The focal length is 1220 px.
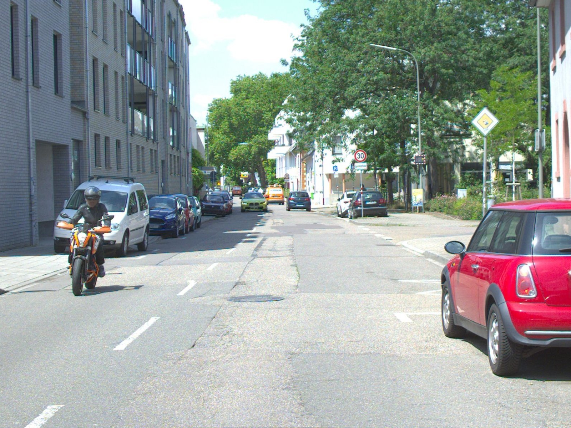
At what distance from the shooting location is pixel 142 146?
56.9m

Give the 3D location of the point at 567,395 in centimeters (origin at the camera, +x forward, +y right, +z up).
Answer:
(934, 214, -137)

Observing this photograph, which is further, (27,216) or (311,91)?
(311,91)

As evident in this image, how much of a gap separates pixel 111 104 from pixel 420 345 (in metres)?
36.6

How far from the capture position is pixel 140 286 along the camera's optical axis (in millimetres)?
20292

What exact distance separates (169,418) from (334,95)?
197 feet

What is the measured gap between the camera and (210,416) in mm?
8166

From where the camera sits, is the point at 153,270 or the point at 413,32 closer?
the point at 153,270

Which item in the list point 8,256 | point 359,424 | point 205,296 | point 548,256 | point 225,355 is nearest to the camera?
point 359,424

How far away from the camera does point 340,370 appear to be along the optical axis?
10300mm

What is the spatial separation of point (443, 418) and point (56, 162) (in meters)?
33.3

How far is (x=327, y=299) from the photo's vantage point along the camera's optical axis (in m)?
16.9

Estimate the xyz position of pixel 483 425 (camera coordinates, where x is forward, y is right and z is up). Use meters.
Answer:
(8.06, 1.30, -1.38)

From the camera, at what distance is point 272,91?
255 feet

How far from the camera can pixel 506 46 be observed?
2643 inches

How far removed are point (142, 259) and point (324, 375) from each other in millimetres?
18962

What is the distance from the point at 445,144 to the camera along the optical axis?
71.6 m

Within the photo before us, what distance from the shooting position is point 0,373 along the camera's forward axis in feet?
35.1

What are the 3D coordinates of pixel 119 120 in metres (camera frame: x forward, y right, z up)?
(49.27, -6.71, 3.76)

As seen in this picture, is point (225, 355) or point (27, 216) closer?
point (225, 355)

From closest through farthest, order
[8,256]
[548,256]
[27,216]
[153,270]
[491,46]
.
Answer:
1. [548,256]
2. [153,270]
3. [8,256]
4. [27,216]
5. [491,46]

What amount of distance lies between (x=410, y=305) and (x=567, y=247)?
21.3 ft

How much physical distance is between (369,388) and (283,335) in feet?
11.0
